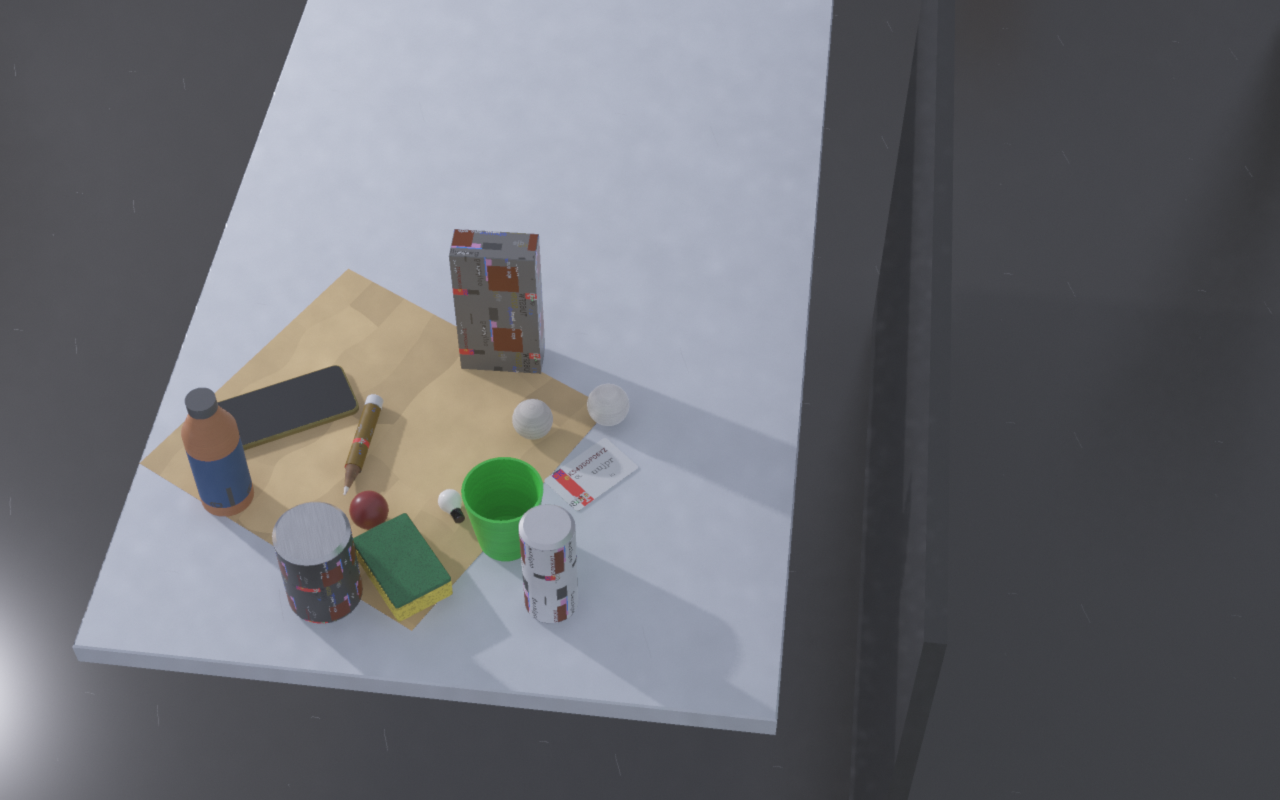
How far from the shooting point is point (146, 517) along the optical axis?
187.7 centimetres

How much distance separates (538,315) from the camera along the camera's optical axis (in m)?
1.931

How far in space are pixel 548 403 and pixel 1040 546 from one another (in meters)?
0.969

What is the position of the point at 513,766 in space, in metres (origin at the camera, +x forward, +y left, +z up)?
(2.411, 0.167, -0.482)

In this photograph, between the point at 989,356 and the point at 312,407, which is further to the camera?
the point at 989,356

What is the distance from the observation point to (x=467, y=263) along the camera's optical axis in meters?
1.871

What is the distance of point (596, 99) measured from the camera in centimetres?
228.4

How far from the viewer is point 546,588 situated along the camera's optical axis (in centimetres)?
174.5

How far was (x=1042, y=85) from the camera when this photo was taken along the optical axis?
10.722 feet

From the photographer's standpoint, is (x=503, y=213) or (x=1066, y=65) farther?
(x=1066, y=65)

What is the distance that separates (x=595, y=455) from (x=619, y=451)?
26 millimetres

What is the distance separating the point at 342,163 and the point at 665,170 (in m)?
0.390

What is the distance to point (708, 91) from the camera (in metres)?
2.294

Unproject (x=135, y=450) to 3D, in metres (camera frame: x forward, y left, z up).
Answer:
(2.739, 0.755, -0.076)

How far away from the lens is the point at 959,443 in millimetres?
2755

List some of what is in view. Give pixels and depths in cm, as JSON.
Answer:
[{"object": "box", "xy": [498, 300], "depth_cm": 191.1}, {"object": "bulb", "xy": [452, 504], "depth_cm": 186.3}]

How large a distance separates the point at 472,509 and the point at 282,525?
7.64 inches

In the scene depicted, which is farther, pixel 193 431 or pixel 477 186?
pixel 477 186
